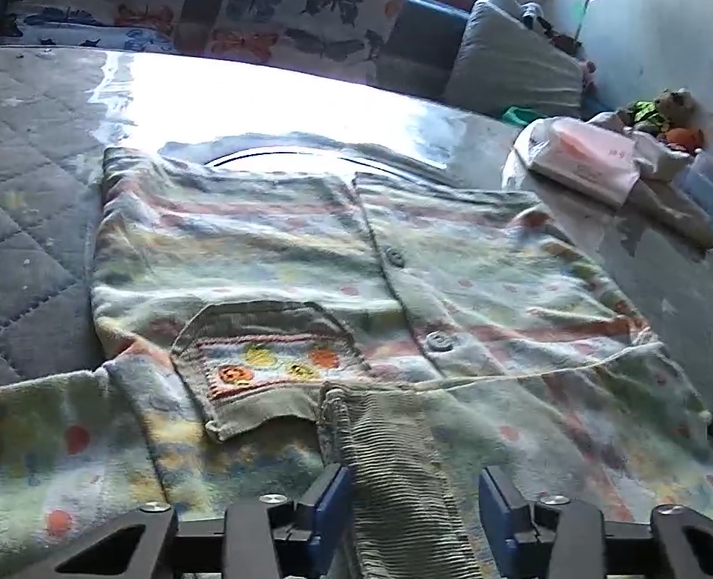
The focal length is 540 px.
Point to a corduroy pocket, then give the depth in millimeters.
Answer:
(268, 360), 217 millimeters

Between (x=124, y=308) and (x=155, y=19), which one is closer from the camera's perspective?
(x=124, y=308)

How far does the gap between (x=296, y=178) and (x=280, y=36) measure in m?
1.537

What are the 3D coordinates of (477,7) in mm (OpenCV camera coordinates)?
(450, -1144, 1918)

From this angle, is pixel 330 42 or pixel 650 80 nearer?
pixel 330 42

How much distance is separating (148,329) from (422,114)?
47.1cm

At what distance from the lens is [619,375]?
26.4 centimetres

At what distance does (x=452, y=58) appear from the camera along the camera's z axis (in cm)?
198.7

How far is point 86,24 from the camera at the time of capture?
54.39 inches

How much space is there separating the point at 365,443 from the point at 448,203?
26.8 cm

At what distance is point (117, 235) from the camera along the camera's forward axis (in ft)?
0.801

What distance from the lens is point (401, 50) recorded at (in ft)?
6.262

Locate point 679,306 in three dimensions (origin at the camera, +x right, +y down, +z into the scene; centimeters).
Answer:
(27.6, 0.9, 40.6)

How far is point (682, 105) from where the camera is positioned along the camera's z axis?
5.928ft

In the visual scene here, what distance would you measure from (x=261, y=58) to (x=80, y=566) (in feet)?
5.971

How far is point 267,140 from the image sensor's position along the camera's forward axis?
0.409 metres

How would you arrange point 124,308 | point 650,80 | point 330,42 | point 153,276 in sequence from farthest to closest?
point 650,80 → point 330,42 → point 153,276 → point 124,308

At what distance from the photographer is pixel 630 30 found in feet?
6.852

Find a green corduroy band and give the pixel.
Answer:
(406,475)
